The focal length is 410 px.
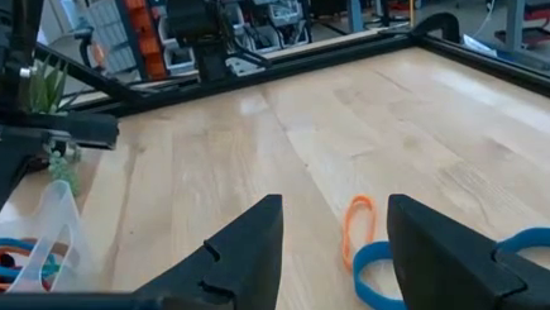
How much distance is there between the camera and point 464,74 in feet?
1.844

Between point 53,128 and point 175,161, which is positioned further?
point 175,161

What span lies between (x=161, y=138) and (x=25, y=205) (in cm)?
17.4

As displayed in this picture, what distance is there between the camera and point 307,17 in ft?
7.167

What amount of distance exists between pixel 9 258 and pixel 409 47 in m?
0.649

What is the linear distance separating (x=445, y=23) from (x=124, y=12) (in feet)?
6.564

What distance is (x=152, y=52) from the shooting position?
2.376 metres

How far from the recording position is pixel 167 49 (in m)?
2.135

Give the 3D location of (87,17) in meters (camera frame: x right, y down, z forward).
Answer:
(-1.101, -0.815, 2.428)

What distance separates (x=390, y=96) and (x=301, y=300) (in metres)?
0.346

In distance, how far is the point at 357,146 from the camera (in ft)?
1.439

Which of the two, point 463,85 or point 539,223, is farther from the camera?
point 463,85

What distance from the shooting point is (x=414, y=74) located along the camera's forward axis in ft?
1.960

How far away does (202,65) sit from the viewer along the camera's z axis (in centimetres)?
67.2

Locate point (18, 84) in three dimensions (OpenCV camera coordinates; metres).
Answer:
(-0.158, -0.044, 0.257)

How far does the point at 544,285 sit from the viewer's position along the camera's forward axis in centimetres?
5.9

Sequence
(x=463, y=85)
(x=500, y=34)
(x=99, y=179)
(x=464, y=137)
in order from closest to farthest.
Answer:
(x=464, y=137) < (x=99, y=179) < (x=463, y=85) < (x=500, y=34)

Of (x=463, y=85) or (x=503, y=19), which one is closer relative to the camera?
(x=463, y=85)

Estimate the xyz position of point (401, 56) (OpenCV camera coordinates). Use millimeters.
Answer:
(215, -168, 679)

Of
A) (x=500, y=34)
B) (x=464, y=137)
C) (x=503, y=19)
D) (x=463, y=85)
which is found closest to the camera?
(x=464, y=137)

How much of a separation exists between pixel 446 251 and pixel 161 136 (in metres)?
0.528

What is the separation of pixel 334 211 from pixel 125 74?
2.469 m

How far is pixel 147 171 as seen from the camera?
48.1cm
